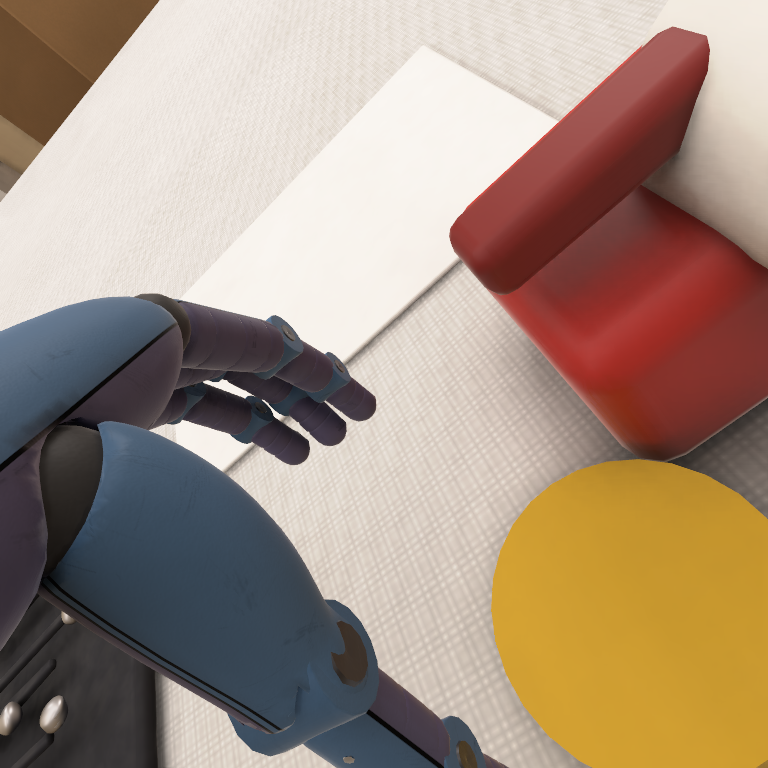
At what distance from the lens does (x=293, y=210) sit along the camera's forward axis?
0.586 metres

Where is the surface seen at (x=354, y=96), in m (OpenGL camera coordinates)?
(-0.034, 0.328, -0.632)

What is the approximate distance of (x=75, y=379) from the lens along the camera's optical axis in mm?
88

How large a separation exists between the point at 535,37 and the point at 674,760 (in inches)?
19.75

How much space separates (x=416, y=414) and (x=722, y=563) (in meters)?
0.197

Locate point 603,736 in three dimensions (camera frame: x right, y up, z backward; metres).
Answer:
(0.074, -0.119, -0.187)

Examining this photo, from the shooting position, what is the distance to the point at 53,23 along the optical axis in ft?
7.940

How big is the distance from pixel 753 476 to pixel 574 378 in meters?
0.098

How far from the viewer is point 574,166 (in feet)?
0.539

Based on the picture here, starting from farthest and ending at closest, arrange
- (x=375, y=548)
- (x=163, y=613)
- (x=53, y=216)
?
(x=53, y=216)
(x=375, y=548)
(x=163, y=613)

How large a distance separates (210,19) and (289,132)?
89.4 cm

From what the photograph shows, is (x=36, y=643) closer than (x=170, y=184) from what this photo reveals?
Yes

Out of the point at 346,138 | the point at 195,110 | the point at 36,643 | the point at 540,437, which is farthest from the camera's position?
the point at 195,110

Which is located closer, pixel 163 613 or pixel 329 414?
pixel 163 613

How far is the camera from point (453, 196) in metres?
0.427

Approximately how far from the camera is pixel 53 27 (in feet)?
7.969

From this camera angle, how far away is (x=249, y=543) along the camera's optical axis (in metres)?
0.088

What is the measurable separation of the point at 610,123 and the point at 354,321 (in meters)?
0.287

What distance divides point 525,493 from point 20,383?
248mm

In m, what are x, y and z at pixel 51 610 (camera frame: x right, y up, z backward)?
(-0.298, -0.203, -0.496)

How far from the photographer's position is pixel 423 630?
28.7 centimetres

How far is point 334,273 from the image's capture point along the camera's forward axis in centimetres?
48.2

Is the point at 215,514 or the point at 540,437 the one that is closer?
the point at 215,514
